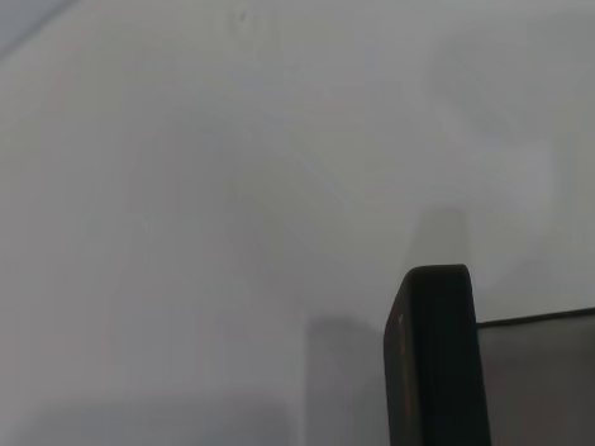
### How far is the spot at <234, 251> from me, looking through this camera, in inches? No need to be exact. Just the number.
13

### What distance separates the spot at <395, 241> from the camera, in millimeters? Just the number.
320

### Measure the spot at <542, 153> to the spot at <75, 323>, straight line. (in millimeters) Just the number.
208

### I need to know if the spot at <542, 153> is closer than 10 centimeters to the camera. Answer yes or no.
no

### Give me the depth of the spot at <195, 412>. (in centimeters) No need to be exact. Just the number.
31

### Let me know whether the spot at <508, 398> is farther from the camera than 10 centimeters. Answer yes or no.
yes

